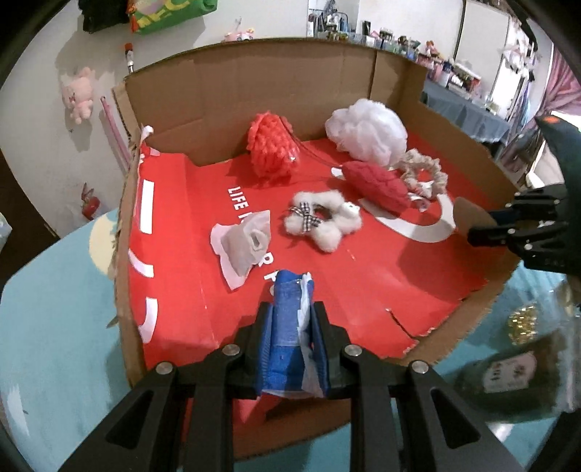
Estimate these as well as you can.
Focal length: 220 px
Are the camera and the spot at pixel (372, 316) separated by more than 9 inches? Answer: nope
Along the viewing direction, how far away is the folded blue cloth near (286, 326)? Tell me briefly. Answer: About 4.3 inches.
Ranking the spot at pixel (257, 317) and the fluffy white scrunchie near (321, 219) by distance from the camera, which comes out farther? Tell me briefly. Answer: The fluffy white scrunchie near (321, 219) is the farther one.
